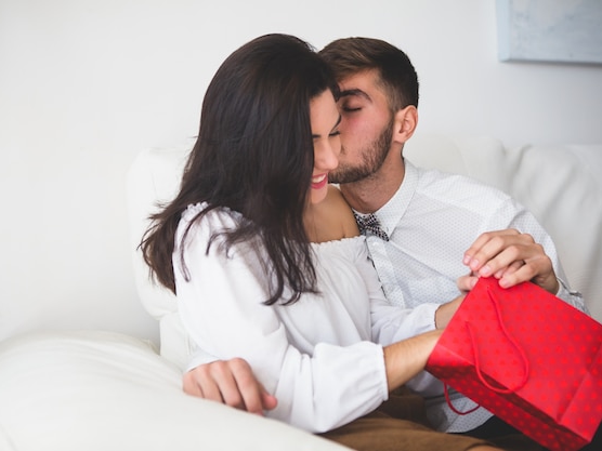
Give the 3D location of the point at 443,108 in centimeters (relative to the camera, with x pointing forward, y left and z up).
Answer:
(204, -42, 35)

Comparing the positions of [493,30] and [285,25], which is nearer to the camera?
[285,25]

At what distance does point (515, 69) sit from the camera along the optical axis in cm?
217

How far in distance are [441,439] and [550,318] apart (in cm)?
25

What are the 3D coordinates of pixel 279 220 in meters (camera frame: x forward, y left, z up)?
(1.01, 0.03, 0.01)

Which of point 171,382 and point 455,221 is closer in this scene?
point 171,382

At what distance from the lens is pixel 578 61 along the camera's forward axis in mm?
2239

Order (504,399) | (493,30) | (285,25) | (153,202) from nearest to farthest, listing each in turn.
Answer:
(504,399)
(153,202)
(285,25)
(493,30)

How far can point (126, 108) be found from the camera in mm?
1561

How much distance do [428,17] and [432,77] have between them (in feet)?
0.56

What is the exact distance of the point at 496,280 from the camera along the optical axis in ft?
3.44

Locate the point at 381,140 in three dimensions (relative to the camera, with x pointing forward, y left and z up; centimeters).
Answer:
(145, -17, 18)

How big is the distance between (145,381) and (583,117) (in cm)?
188

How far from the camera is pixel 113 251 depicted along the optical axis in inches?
61.7

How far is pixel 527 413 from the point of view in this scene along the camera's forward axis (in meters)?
0.96

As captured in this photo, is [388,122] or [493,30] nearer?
[388,122]

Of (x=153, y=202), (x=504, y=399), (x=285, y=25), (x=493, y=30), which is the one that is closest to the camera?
(x=504, y=399)

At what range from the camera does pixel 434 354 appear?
3.07ft

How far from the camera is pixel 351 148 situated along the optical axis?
4.70 ft

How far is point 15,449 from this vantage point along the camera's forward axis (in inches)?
34.0

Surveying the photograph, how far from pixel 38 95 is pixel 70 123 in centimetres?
9

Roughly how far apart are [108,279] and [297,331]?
26.8 inches

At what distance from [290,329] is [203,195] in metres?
0.25
